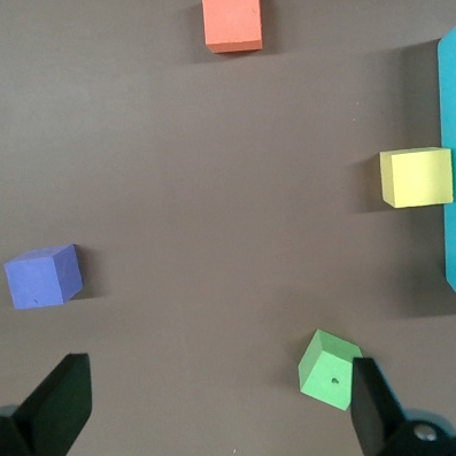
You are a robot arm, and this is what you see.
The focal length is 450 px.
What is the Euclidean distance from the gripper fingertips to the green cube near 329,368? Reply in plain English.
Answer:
Distance from the fingertips to the green cube near 329,368: 39.3 cm.
